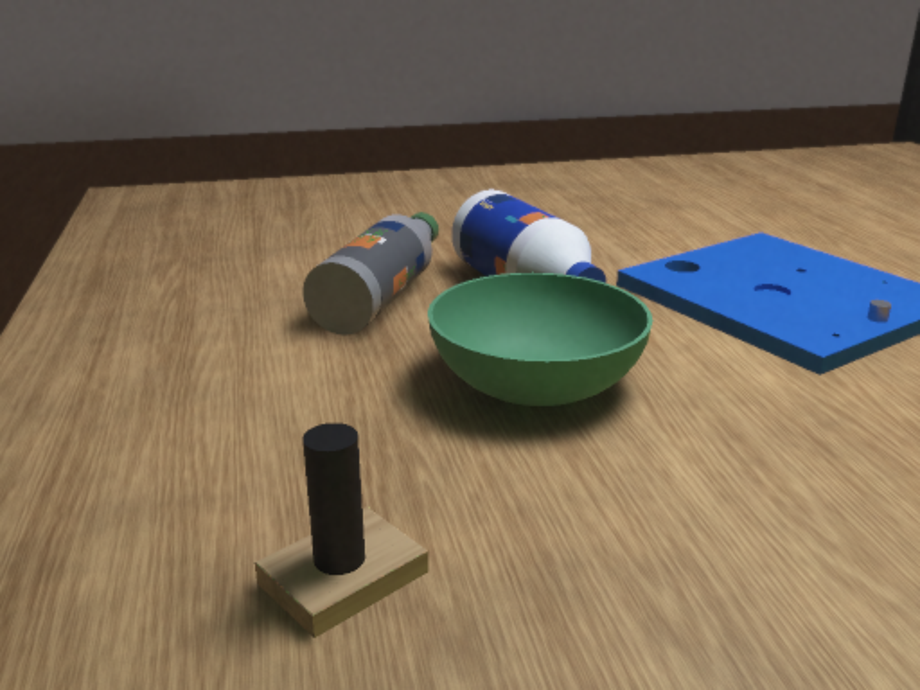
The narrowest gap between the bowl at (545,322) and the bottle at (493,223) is 0.014m.
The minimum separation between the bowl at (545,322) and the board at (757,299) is 0.098m.
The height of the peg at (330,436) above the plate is 0.065m.
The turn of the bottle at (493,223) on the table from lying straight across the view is 62°.
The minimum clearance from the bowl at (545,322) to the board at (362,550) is 0.117m.
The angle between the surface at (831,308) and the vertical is 90°.
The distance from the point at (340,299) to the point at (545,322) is 0.149m.
